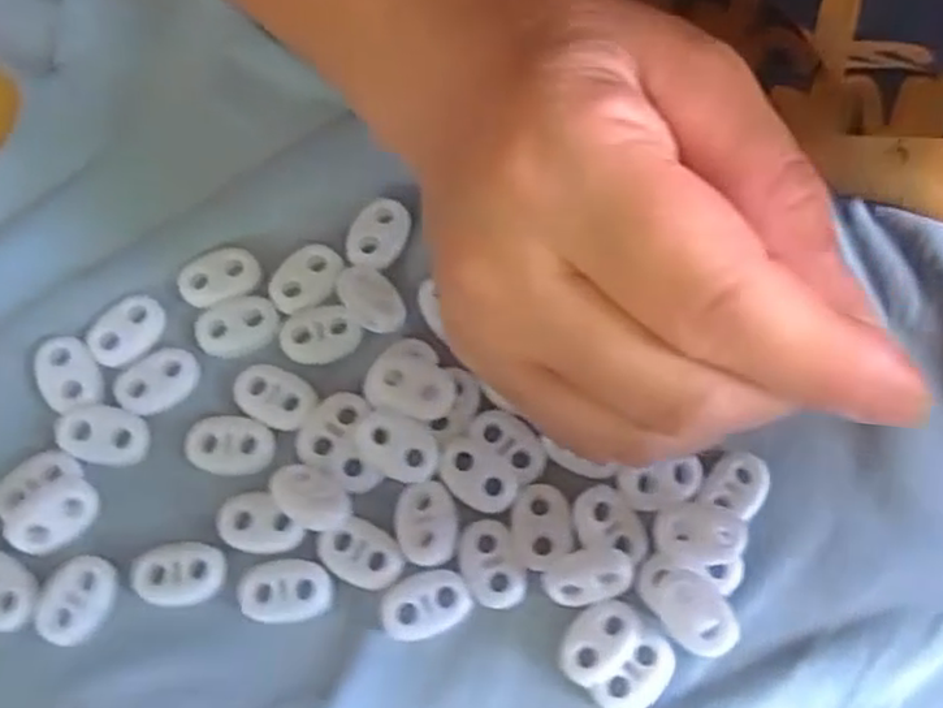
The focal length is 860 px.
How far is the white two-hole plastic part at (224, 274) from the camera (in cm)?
23.8
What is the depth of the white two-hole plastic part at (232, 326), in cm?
23.3
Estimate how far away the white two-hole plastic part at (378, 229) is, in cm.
24.1
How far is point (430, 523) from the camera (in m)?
0.215
